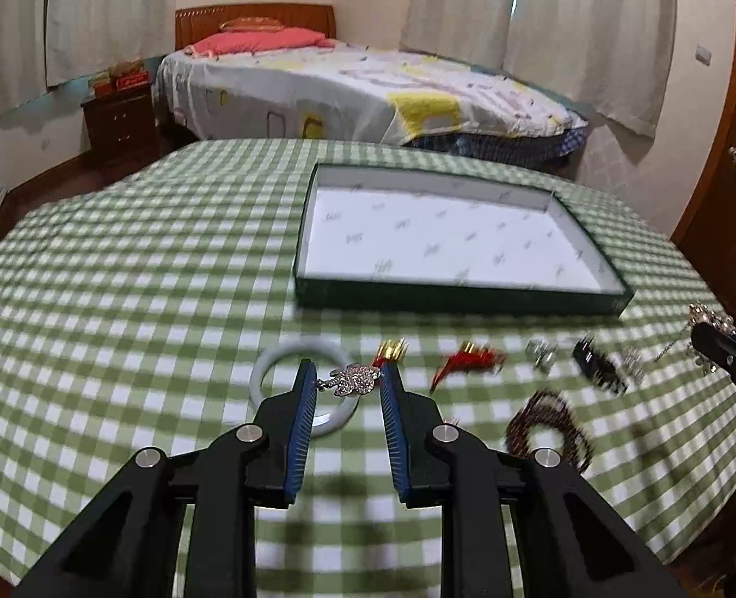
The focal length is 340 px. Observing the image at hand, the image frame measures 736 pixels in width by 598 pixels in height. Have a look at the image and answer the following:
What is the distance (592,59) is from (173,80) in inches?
88.31

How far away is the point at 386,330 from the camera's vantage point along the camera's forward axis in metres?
0.251

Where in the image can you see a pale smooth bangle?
[268,371]

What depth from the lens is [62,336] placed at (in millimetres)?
196

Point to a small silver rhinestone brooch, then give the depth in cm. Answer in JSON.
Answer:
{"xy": [353, 380], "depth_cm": 13.0}

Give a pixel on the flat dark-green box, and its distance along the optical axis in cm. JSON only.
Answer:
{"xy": [458, 301], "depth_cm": 25.5}

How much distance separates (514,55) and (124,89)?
2251mm

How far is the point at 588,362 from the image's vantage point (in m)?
0.232

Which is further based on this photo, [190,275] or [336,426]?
[190,275]

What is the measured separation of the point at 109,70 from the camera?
1.214 metres

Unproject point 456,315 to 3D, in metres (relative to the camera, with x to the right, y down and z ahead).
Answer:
(0.072, 0.014, 0.268)

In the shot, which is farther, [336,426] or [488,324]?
[488,324]

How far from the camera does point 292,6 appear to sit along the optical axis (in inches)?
73.11

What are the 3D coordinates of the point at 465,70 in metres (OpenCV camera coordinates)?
(0.557, -1.251, 1.485)

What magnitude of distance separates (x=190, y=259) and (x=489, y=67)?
77.52 inches

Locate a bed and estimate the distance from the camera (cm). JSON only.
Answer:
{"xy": [349, 88], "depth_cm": 60.5}

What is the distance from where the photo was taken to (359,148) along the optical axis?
0.558 m

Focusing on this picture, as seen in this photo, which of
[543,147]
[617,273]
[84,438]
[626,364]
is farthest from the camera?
[543,147]

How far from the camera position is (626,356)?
0.249 metres

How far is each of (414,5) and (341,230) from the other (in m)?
2.248

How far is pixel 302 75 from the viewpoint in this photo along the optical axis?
0.685m
